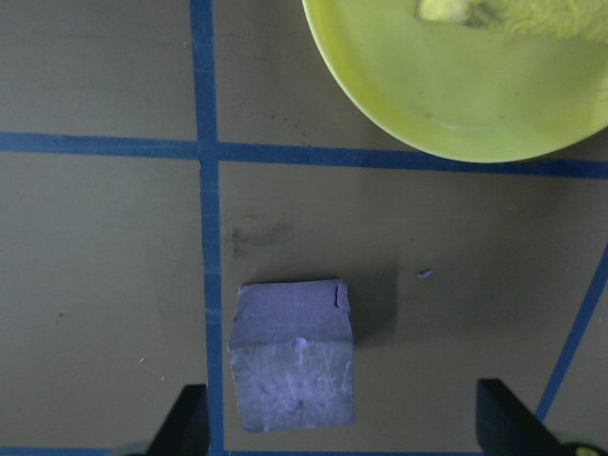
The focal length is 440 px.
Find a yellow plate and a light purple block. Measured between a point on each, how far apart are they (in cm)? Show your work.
Yellow plate: at (465, 94), depth ≈ 21.2 cm
Light purple block: at (290, 347), depth ≈ 21.3 cm
Offset across the image ≈ 14.9 cm
Depth offset = 21.3 - 21.2 = 0.1 cm
Total distance = sqrt(offset across the image^2 + depth offset^2) = sqrt(14.9^2 + 0.1^2) = 14.9 cm
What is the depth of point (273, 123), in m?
0.219
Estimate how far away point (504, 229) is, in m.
0.252
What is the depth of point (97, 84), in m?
0.208
